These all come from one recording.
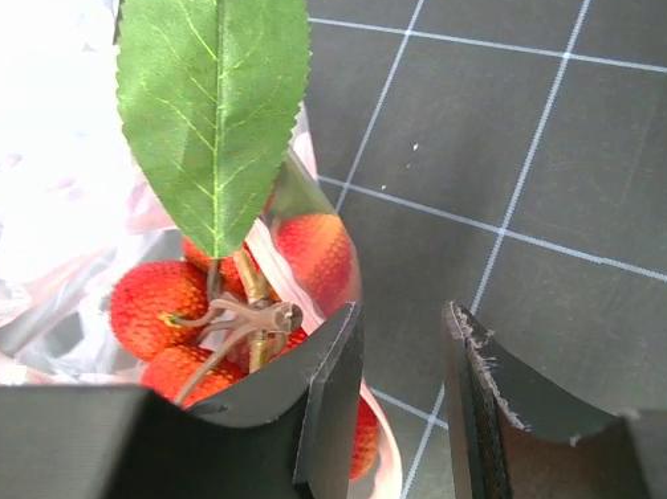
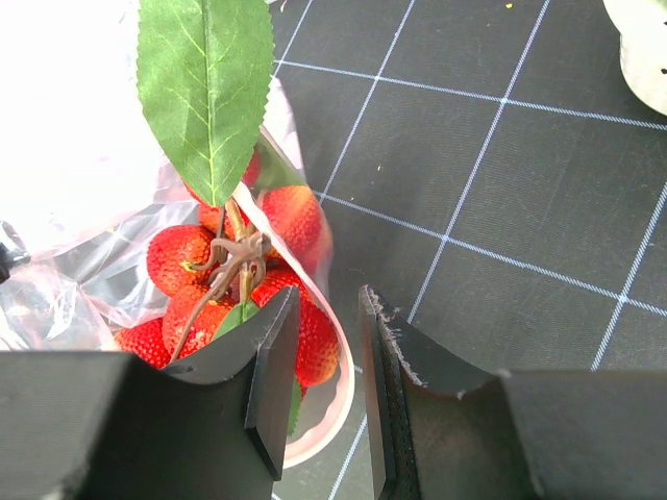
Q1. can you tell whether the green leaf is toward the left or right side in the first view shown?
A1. left

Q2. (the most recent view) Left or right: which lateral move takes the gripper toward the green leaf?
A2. left

